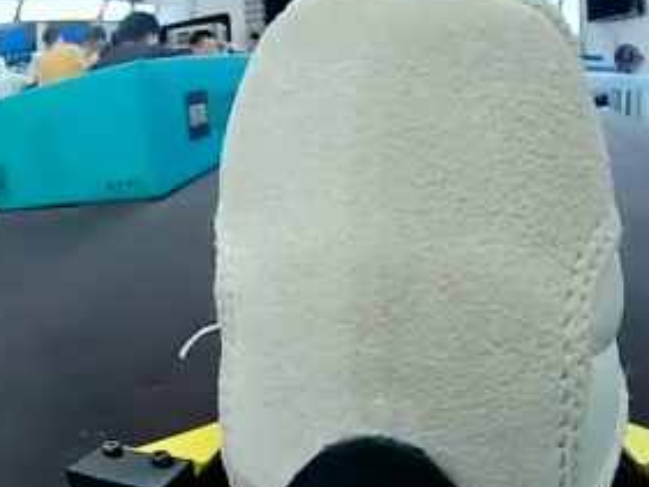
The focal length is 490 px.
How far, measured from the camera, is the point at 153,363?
20.4cm

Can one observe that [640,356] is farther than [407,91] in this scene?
Yes

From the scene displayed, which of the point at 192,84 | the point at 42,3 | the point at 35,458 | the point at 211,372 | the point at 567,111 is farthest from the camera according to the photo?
the point at 42,3

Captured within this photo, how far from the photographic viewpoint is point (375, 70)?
0.06m

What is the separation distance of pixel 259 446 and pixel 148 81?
1.504ft

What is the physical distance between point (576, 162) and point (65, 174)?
55.8 cm

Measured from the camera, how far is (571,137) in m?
0.06

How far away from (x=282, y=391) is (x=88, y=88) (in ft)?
1.61

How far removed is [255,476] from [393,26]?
68 millimetres

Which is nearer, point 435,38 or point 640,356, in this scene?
point 435,38

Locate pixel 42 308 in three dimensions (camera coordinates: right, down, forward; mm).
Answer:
(-179, 39, 268)

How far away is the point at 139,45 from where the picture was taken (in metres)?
1.84

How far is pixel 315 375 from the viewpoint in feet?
0.20

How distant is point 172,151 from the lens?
50.1 centimetres

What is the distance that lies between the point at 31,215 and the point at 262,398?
55.0 cm

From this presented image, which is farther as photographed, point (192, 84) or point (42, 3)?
point (42, 3)

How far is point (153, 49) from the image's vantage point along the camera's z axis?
182.5cm

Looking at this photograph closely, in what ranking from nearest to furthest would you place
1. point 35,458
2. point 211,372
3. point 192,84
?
point 35,458, point 211,372, point 192,84

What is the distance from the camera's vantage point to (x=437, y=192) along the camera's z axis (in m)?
0.06

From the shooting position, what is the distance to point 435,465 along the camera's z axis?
5.5 centimetres

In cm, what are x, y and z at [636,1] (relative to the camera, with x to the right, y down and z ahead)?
(319.8, -265.4, 396.2)

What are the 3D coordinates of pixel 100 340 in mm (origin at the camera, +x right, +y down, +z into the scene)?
(-116, 48, 227)
